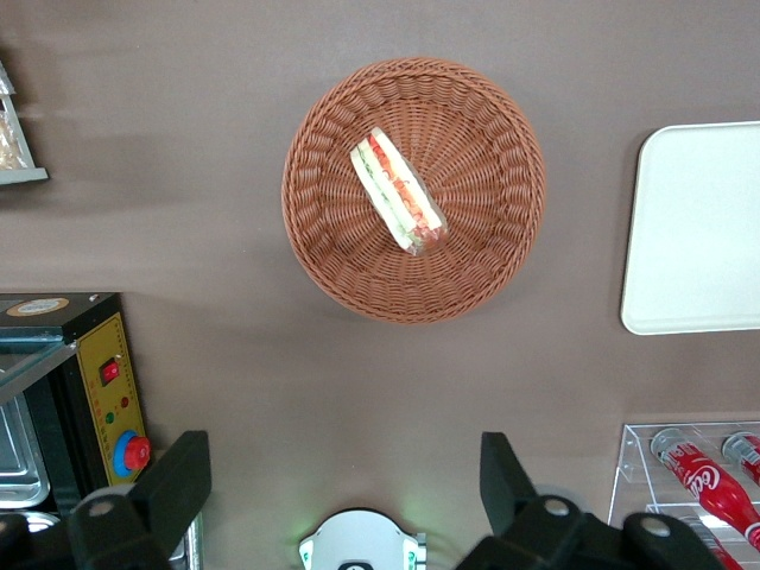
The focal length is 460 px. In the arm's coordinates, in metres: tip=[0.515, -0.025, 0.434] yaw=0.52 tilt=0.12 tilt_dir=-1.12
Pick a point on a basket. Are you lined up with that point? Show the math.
Basket: pixel (498, 248)
Where the gripper would land: (373, 235)
Error right in the image ≈ 0.150 m
Error up in the image ≈ -0.014 m
Image right, in the arm's axes = (cos(yaw), sin(yaw)) = (cos(0.52), sin(0.52)) = (0.868, 0.497)
Image up, in the arm's axes = (-sin(yaw), cos(yaw)) = (-0.497, 0.868)
Move = error right × image right + error up × image up = 0.150 × (0.868, 0.497) + (-0.014) × (-0.497, 0.868) = (0.137, 0.062) m
New position = tip + move = (0.515, -0.025) + (0.137, 0.062) = (0.652, 0.037) m
Distance to move = √(0.137² + 0.062²) = 0.150 m
Lined up (within 0.02 m)? 0.150 ≥ 0.02, so no
